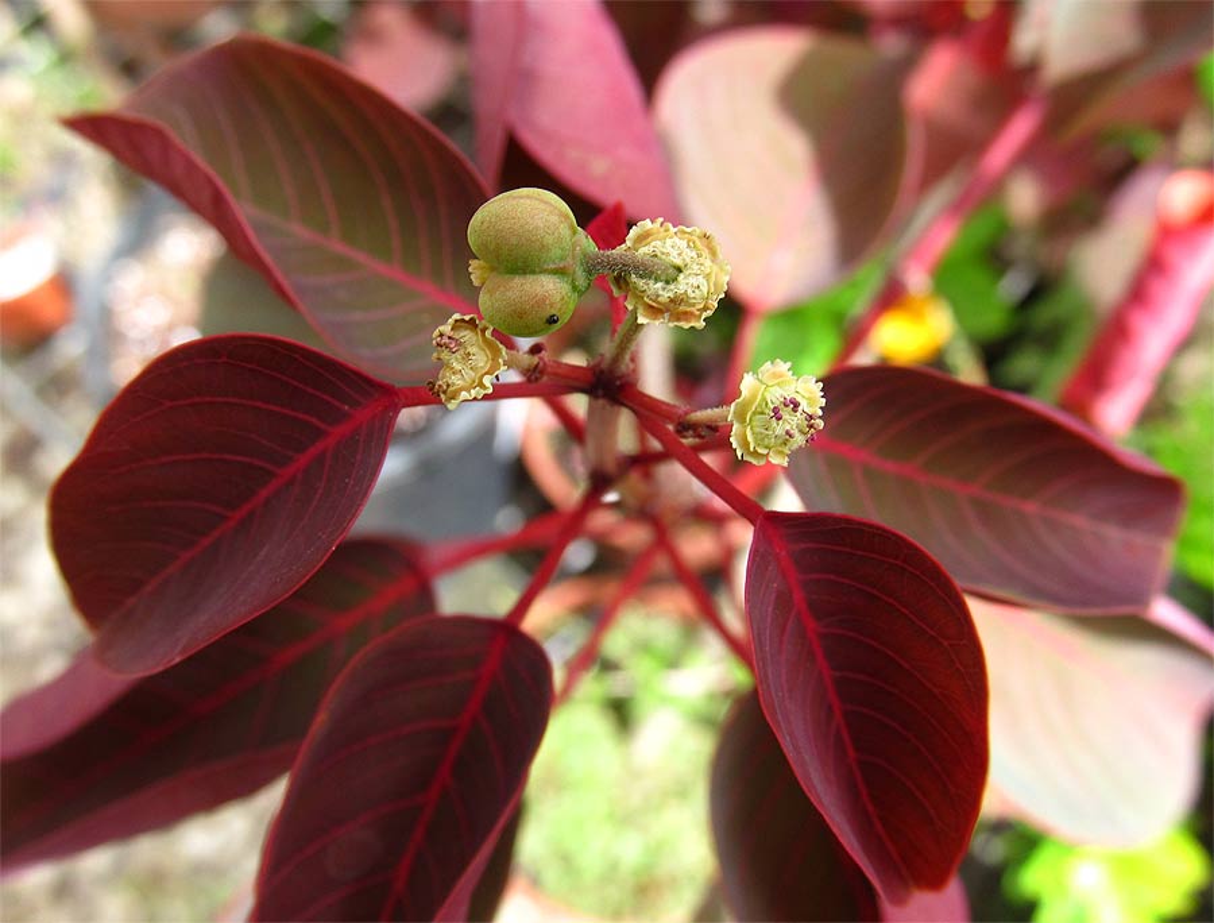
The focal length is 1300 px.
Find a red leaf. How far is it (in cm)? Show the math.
Location: (310, 190)
Opposite edges: (161, 73), (472, 308)
Apparent size = sqrt((472 - 161)^2 + (308 - 73)^2) = 390 px
Real size: about 3.1 cm
Distance = focal length * real size / apparent size = 1300 * 3.1 / 390 = 10.3 cm
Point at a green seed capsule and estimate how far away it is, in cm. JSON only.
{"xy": [528, 261], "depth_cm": 7.4}
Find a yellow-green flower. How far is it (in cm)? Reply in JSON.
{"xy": [688, 281], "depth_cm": 7.7}
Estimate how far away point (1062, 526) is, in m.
0.103
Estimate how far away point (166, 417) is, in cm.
8.5
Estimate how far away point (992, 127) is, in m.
0.156
